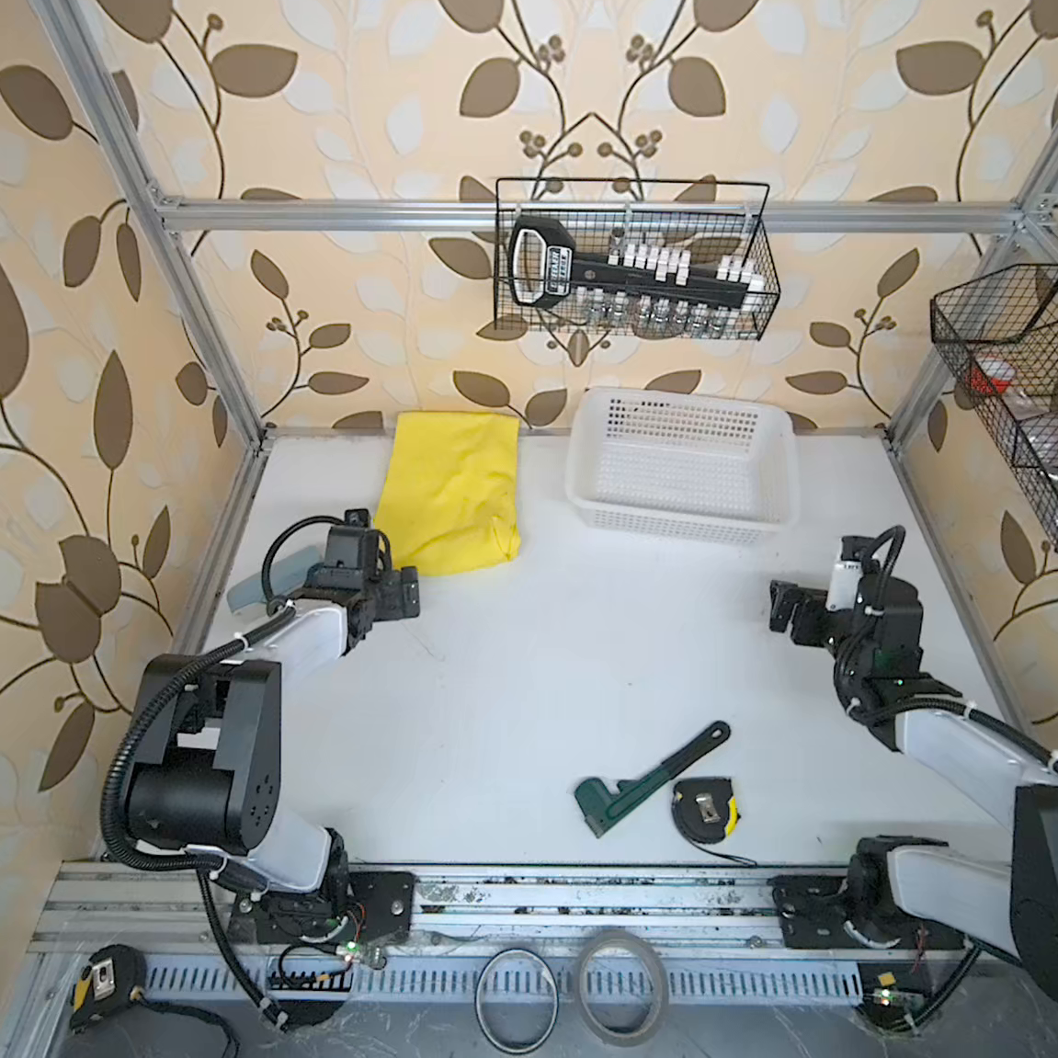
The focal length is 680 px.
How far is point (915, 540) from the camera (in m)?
1.090
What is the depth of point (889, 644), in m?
0.687
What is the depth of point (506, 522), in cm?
103.6
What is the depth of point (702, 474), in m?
1.171
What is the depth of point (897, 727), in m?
0.634
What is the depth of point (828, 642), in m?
0.787
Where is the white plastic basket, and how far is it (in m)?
(663, 462), 1.187 m
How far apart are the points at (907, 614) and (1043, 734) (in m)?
0.460
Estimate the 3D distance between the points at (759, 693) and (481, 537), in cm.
45.8
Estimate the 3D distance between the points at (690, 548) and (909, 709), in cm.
45.5
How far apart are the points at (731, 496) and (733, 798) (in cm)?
49.5
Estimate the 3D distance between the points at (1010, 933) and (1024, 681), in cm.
62.9
